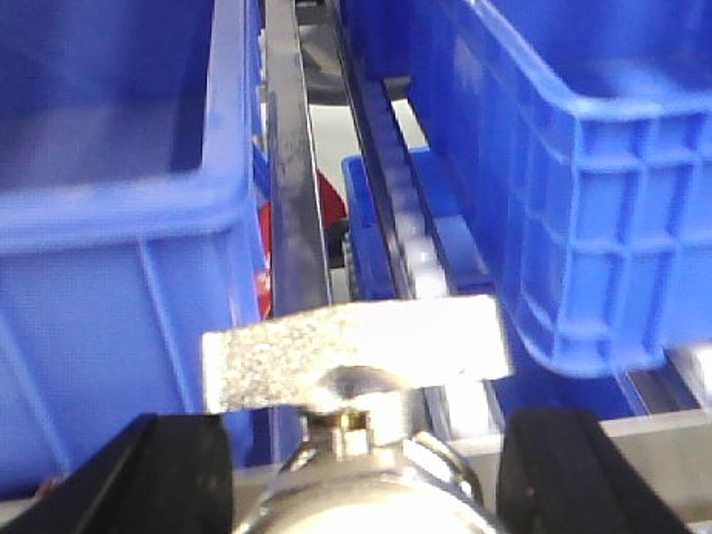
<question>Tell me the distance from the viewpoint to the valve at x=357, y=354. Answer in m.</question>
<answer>0.122 meters</answer>
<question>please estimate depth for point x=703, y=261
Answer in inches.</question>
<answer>15.7 inches</answer>
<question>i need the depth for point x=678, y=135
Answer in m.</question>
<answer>0.348 meters</answer>
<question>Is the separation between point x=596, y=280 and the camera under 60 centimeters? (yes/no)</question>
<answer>yes</answer>
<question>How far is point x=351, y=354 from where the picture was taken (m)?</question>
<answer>0.122 meters</answer>
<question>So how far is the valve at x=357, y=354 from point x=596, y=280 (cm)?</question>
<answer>30.5 centimeters</answer>
